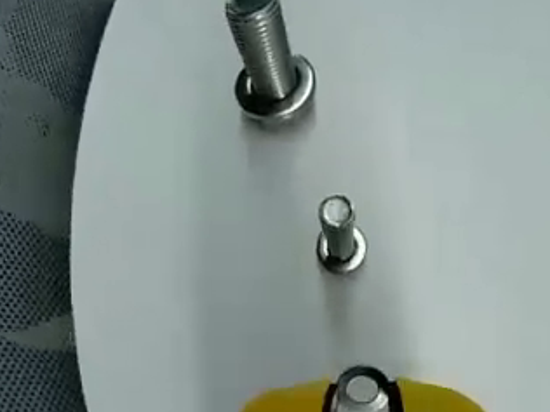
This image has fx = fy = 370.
[INFO] the thick stud depth: 0.138 m
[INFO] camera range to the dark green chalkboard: can't see any dark green chalkboard
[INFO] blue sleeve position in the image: no blue sleeve in this image
[INFO] pixel (209,58) range from camera: 0.202 m
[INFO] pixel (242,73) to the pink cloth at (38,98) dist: no pink cloth in view
